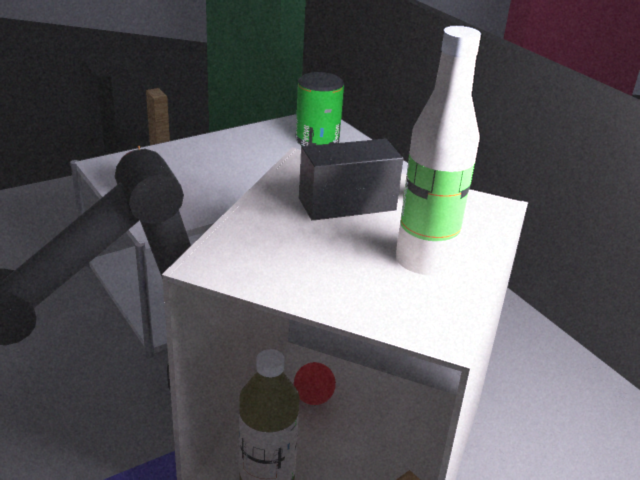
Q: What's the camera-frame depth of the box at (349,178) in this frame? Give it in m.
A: Around 0.788 metres
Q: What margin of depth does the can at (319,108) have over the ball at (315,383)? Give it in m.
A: Around 0.213 metres
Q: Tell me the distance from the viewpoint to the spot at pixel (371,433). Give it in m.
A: Around 0.979 metres
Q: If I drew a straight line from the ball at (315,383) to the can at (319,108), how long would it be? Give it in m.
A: Around 0.450 metres
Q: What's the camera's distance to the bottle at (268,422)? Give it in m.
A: Around 0.813 metres
